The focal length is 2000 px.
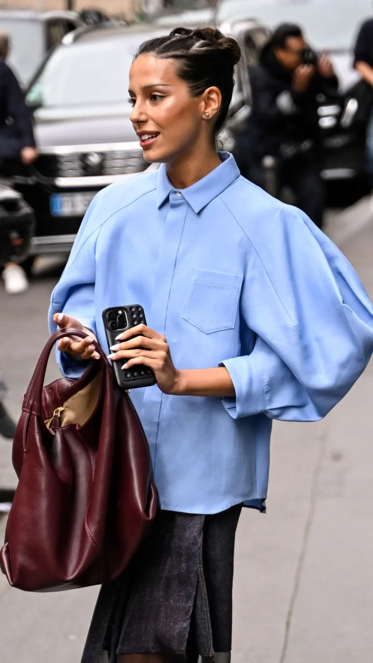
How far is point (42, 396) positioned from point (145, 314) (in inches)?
14.0

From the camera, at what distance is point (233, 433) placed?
4.16 meters

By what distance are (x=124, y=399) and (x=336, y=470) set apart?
17.6 ft

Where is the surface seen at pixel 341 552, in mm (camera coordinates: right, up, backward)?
(586, -835, -7572)

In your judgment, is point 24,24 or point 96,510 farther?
point 24,24

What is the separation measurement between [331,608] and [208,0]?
46553 mm

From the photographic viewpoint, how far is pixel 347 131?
20131 millimetres

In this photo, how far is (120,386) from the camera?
3765 millimetres

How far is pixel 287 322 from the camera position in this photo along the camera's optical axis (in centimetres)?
395

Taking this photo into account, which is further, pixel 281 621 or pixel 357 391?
pixel 357 391

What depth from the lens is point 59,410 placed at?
12.8 feet

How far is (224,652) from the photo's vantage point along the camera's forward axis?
4363 millimetres

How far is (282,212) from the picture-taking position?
4019 millimetres

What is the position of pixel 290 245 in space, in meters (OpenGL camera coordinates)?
(0.21, 0.17, -4.01)

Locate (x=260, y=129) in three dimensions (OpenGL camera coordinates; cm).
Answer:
(61, 164, -1630)

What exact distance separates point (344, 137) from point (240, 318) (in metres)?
16.3

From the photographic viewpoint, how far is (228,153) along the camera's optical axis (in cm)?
424

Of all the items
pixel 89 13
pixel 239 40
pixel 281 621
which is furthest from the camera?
pixel 89 13

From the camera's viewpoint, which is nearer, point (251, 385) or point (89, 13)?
point (251, 385)

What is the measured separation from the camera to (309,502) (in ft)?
27.7

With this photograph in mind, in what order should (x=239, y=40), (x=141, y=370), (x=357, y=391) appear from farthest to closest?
1. (x=239, y=40)
2. (x=357, y=391)
3. (x=141, y=370)

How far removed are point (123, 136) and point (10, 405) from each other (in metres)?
5.64

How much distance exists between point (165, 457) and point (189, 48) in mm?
833
